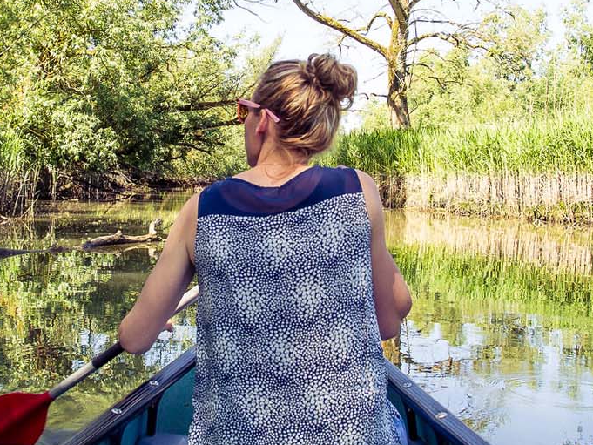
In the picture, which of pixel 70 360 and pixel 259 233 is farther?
pixel 70 360

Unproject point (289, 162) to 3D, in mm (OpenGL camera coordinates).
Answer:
(-21, 140, -1891)

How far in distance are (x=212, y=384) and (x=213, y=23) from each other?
2043 centimetres

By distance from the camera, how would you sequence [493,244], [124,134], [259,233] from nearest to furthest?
1. [259,233]
2. [493,244]
3. [124,134]

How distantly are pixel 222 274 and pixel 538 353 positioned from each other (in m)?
3.64

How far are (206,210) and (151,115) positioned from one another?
18407mm

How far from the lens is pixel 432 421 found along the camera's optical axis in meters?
2.23

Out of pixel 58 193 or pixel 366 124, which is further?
pixel 366 124

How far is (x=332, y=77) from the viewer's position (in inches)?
74.2

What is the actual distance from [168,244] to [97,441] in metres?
0.54

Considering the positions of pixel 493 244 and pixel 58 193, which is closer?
pixel 493 244

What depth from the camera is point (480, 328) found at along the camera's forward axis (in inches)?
227

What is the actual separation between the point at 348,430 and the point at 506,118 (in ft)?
52.2

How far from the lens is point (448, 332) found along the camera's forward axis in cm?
564

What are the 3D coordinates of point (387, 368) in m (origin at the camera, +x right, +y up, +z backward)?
(0.25, -0.40, -2.30)

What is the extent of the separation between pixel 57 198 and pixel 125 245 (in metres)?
11.1

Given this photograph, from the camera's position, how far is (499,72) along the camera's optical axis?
26.4 meters

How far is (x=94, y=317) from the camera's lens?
582 cm

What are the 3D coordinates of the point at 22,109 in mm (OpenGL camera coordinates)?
(-5858, 2411, -16968)

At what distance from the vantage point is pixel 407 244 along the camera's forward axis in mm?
11603

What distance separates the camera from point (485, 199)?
17007mm

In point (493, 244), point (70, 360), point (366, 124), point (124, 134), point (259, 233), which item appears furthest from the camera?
point (366, 124)

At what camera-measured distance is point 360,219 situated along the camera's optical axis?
1.86m
